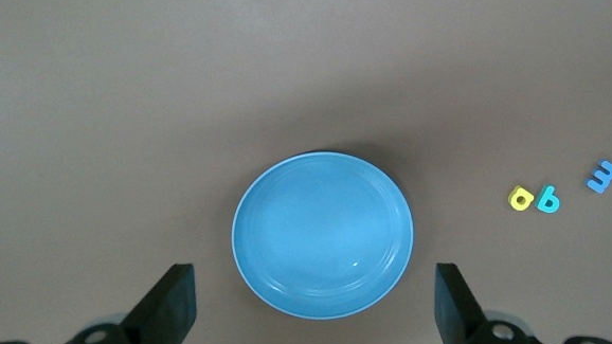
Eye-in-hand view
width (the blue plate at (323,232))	20 cm
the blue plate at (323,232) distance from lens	47 cm
